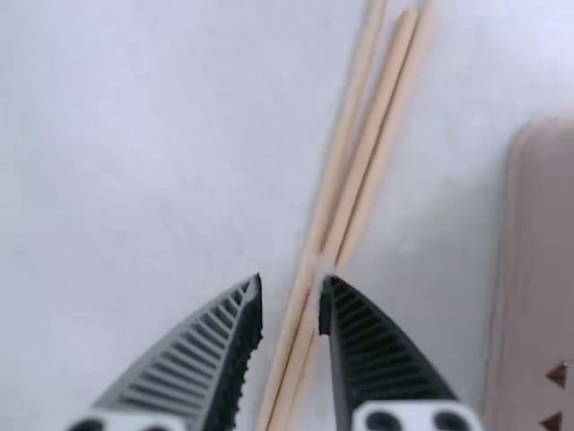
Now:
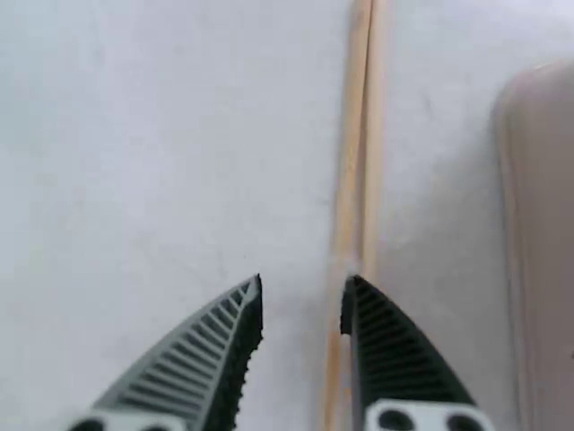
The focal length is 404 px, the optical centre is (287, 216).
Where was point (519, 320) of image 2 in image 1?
[496, 339]
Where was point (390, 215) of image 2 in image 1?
[399, 221]
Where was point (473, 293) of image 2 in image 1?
[459, 307]
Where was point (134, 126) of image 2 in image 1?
[170, 89]
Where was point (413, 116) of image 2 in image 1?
[437, 134]
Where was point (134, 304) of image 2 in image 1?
[136, 262]
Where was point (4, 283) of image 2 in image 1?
[5, 218]
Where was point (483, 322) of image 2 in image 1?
[464, 336]
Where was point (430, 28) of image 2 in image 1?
[468, 57]
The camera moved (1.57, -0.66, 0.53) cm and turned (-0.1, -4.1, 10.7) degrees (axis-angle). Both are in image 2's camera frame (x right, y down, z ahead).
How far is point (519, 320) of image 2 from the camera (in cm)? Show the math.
Match in image 1: (496, 339)
Lens distortion: small
Without the rotation = (496, 339) rotated by (0.1, 4.1, -10.7) degrees = (554, 298)
Disparity in x = 554 − 519 = 35 px
Pixels from centre = 554 − 287 = 267 px
Depth = (focal length × move right − pixels from centre × move ahead) ÷ disparity = (404 × 1.57 − 267 × 0.53) ÷ 35 = (634.28 − 141.51) ÷ 35 = 492.77 ÷ 35 = 14.1 cm
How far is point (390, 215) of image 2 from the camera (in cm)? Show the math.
Match in image 1: (399, 221)
Lens distortion: small
Without the rotation = (399, 221) rotated by (0.1, 4.1, -10.7) degrees = (430, 196)
Disparity in x = 430 − 390 = 40 px
Pixels from centre = 430 − 287 = 143 px
Depth = (focal length × move right − pixels from centre × move ahead) ÷ disparity = (404 × 1.57 − 143 × 0.53) ÷ 40 = (634.28 − 75.79) ÷ 40 = 558.49 ÷ 40 = 14.0 cm
